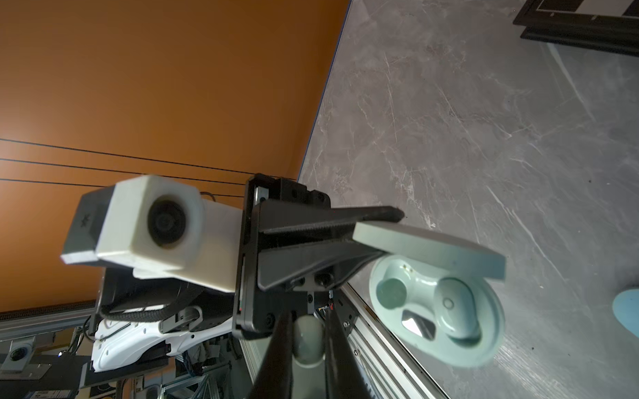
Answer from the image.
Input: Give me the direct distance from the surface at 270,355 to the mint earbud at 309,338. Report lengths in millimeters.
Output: 21 millimeters
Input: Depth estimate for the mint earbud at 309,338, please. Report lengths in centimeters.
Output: 8.8 centimeters
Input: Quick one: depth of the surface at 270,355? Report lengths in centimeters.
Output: 7.1 centimeters
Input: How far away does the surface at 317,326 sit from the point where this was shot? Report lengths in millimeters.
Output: 92 millimeters
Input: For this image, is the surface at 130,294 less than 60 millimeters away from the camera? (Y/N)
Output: N
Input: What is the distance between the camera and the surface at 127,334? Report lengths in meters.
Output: 0.290 meters
